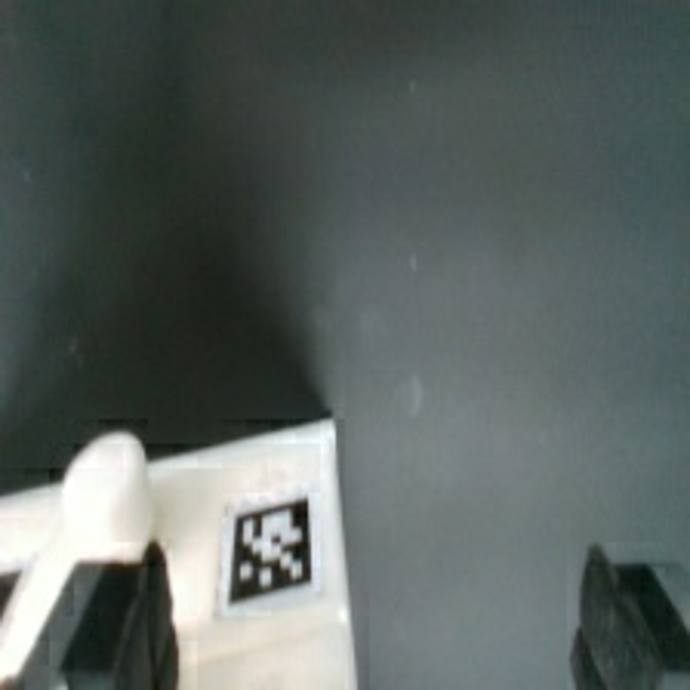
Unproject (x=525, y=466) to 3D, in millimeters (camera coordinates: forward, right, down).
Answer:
(169, 61, 25)

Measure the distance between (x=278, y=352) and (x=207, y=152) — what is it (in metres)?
0.039

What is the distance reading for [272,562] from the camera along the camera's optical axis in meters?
0.126

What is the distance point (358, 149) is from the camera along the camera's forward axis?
138 mm

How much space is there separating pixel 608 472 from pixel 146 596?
0.158 metres

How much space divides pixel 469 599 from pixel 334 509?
7.2 cm

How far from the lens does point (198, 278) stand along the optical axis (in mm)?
141

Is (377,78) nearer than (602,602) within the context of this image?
No

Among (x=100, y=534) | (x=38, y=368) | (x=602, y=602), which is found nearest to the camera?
(x=602, y=602)

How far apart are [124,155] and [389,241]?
7.4 centimetres

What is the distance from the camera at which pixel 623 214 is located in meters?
0.152

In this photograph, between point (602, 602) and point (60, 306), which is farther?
point (60, 306)

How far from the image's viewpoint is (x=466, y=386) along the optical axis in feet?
0.523

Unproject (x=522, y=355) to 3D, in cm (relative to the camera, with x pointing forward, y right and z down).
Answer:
(15.9, 5.6, 0.3)

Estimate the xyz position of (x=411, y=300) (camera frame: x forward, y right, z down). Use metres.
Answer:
(0.150, 0.019, -0.007)

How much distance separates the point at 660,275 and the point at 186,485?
0.155 meters

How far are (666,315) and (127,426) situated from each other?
174mm

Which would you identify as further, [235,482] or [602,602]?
[235,482]

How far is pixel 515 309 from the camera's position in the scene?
155mm

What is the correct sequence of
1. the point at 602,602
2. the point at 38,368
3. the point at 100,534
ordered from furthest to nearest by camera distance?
1. the point at 38,368
2. the point at 100,534
3. the point at 602,602

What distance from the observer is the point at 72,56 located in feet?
0.407

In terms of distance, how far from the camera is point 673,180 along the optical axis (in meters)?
0.151

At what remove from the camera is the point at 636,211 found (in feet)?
0.499
